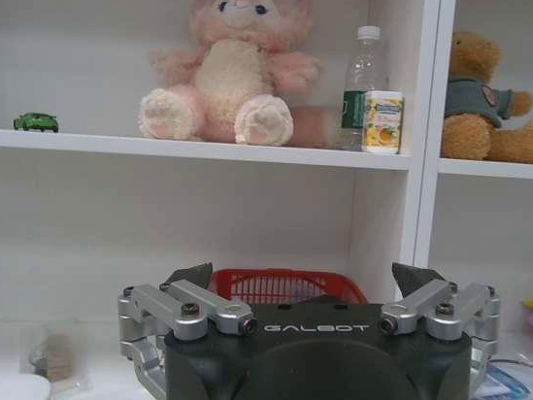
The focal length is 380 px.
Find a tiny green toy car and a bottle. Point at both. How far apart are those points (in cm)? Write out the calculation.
Tiny green toy car: at (31, 121), depth: about 48.2 cm
Bottle: at (361, 78), depth: about 53.9 cm
Offset across the image: about 43.9 cm
Depth offset = 53.9 - 48.2 = 5.7 cm
Total distance = sqrt(offset across the image^2 + depth offset^2) = sqrt(43.9^2 + 5.7^2) = 44.3 cm
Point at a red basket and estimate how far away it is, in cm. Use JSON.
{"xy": [253, 286], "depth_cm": 69.2}
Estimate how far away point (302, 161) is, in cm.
44.9
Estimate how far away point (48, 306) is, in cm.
67.7
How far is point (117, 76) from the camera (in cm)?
64.3
